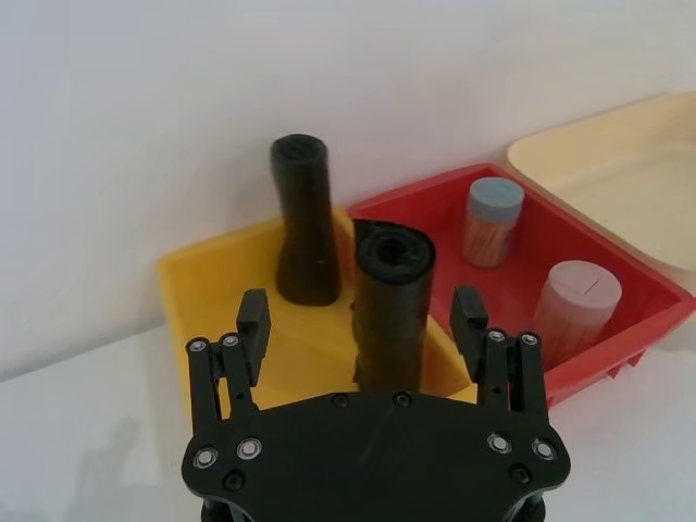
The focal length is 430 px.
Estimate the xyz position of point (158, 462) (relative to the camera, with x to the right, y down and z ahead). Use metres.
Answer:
(-0.141, 0.150, 0.317)

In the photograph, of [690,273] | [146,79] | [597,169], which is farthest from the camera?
[597,169]

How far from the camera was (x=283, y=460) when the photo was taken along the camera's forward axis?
0.333 ft

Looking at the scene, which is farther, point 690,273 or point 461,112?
point 461,112

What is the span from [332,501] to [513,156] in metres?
0.487

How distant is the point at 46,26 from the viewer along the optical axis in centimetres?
25.2

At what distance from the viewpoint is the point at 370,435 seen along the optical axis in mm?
106

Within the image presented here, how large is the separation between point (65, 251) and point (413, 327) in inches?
10.79

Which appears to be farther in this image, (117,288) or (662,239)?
(662,239)

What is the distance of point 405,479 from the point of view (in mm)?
96

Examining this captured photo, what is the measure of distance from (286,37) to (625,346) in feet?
1.092

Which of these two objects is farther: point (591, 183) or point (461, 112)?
point (591, 183)

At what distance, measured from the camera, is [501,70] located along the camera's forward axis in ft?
1.435

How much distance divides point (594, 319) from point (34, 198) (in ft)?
1.342

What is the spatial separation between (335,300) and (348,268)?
0.116ft

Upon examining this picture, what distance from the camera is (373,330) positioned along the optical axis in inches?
9.80

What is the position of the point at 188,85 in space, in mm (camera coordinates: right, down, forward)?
(-115, -128, 308)

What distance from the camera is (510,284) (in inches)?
17.36

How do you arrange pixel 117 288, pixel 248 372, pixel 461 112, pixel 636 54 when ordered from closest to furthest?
pixel 248 372, pixel 117 288, pixel 461 112, pixel 636 54

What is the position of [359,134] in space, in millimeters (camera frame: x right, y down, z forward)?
(12, -121, 403)

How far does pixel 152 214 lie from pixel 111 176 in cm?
4.7

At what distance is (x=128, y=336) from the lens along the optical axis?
41.2 centimetres

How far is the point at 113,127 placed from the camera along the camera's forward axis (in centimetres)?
29.7
